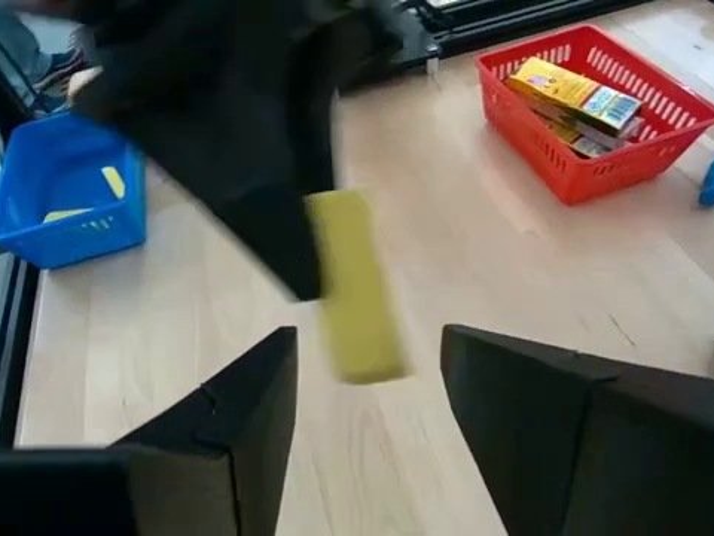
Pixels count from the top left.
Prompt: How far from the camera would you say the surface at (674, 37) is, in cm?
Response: I'd estimate 50 centimetres.

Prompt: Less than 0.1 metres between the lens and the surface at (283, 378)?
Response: yes

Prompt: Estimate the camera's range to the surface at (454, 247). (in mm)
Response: 366 millimetres.

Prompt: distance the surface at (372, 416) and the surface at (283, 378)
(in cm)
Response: Close to 22 centimetres.

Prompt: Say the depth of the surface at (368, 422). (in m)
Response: The surface at (368, 422) sits about 0.29 metres away.

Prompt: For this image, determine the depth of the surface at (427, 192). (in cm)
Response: It's about 40 centimetres away.

